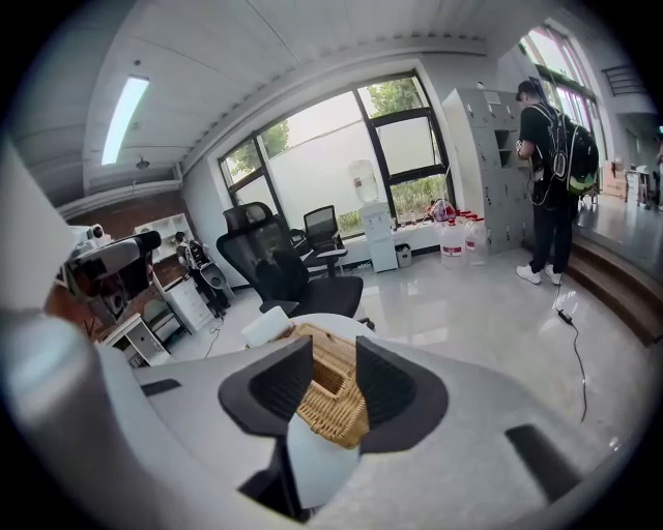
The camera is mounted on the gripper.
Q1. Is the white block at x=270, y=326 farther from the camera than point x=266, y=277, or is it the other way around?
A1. point x=266, y=277

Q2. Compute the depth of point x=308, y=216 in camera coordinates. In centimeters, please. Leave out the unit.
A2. 220.7

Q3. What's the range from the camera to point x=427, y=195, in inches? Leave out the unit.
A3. 79.6

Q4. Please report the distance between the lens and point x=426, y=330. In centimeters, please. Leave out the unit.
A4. 102.1

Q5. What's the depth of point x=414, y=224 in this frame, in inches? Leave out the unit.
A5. 80.1

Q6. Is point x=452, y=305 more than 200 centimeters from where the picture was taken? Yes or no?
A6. no

